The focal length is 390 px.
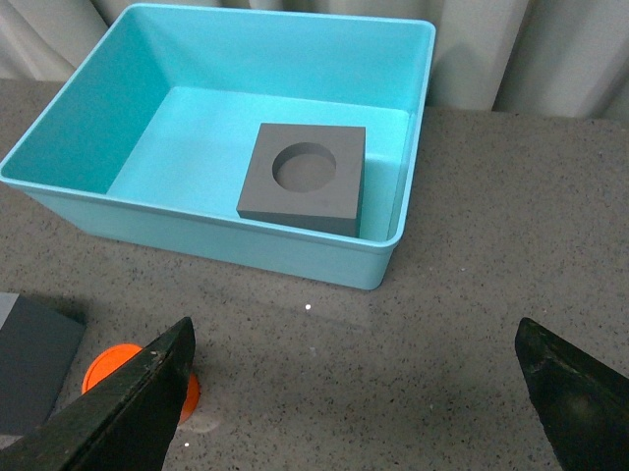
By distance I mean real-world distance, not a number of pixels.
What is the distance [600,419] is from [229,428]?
271mm

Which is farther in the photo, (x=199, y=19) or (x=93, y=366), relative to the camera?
(x=199, y=19)

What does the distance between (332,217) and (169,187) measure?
0.697 ft

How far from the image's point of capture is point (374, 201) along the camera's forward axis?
38.2 centimetres

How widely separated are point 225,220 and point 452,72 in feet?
0.984

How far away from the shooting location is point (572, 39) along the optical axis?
0.364 metres

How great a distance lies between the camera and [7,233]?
0.403m

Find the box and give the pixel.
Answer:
(211,236)

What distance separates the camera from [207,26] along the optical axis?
407 mm

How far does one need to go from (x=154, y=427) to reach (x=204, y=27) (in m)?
0.430

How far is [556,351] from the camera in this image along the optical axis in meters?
0.084

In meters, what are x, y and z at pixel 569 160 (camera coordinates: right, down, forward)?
(0.255, -0.080, 0.388)

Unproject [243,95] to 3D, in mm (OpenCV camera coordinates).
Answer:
(-87, -175, 471)

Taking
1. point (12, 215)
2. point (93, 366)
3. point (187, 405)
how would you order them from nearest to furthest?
point (93, 366) < point (187, 405) < point (12, 215)

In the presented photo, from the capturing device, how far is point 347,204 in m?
0.286

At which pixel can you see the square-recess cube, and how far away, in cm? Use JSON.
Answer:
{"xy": [34, 358], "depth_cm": 29.3}

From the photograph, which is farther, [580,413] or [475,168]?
[475,168]

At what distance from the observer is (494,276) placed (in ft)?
1.097

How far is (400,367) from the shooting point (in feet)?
0.997
